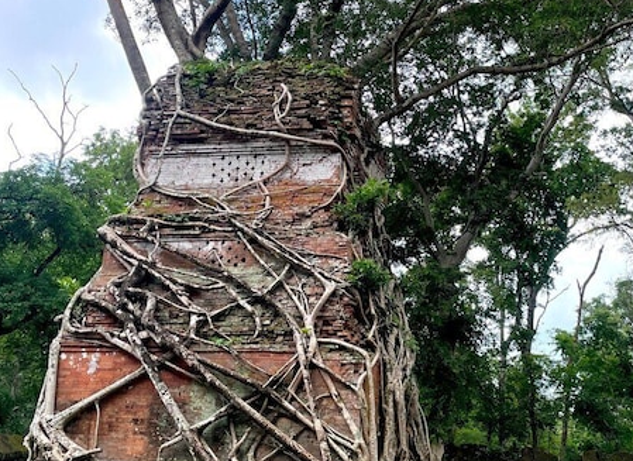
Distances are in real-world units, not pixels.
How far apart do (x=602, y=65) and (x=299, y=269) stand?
9.20m

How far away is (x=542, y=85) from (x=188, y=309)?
9.46 m

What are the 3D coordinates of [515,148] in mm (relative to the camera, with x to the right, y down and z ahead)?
(3688, -1517, 13904)

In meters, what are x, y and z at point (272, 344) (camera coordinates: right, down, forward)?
(-0.40, 1.05, 7.10)

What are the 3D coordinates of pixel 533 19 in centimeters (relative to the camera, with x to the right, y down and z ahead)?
(371, -361, 1269)

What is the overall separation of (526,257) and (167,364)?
8625mm

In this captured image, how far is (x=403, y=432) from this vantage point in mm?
7488

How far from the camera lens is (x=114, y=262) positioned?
8.08 meters

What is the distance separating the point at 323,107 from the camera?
30.0ft

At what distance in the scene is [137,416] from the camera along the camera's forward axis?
6.96 meters

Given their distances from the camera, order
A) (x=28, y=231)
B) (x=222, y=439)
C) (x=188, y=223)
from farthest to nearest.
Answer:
(x=28, y=231)
(x=188, y=223)
(x=222, y=439)

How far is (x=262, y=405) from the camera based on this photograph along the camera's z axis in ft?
22.0

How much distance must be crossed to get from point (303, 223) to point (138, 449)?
9.22 feet

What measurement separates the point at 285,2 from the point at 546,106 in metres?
5.34

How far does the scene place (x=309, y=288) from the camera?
24.8ft

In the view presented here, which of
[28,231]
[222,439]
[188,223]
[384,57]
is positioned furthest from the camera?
[28,231]

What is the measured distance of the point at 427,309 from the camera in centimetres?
1161

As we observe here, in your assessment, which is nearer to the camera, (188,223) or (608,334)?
(188,223)

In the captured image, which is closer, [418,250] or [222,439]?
[222,439]

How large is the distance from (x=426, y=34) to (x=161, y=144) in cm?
554

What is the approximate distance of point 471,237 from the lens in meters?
12.9

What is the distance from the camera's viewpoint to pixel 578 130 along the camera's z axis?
17.1 metres
